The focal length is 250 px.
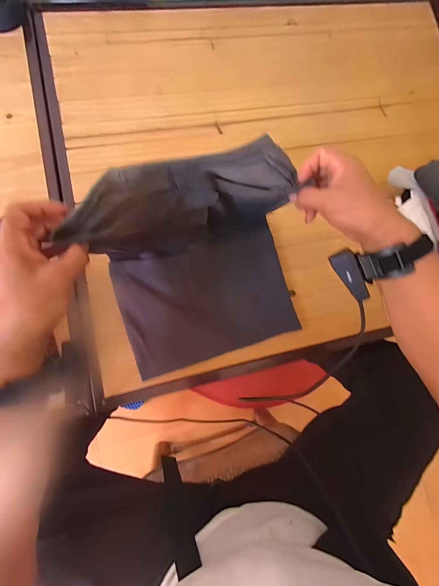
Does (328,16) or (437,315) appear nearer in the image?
(437,315)

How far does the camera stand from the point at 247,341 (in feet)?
1.515

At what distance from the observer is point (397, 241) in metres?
0.269

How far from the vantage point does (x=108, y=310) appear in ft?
1.464

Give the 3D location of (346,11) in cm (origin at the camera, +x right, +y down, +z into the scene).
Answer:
(29.3, -64.7, 56.8)

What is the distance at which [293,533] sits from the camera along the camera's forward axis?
31.7cm

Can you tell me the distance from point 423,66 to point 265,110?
39.1 cm

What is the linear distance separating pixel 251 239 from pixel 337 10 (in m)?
0.595

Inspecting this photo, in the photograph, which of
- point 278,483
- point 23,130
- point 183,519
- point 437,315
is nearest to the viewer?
point 437,315

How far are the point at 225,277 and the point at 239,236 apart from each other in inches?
3.16

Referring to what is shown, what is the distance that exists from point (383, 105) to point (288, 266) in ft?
1.468

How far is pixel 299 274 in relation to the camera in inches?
18.89

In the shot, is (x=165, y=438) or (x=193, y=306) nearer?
(x=193, y=306)

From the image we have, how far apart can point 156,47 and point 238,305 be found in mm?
553

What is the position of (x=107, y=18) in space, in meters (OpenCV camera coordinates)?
(-0.231, -0.565, 0.508)

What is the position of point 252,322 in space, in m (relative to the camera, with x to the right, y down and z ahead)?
(0.061, 0.056, 0.463)

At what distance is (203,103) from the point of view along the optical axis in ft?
1.707

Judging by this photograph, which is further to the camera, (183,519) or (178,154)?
(178,154)

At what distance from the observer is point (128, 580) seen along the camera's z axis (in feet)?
1.066

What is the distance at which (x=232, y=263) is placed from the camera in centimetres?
45.9

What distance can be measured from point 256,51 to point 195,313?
0.600 metres

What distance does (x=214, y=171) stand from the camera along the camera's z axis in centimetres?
33.6

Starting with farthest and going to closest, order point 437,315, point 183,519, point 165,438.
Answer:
point 165,438 → point 183,519 → point 437,315
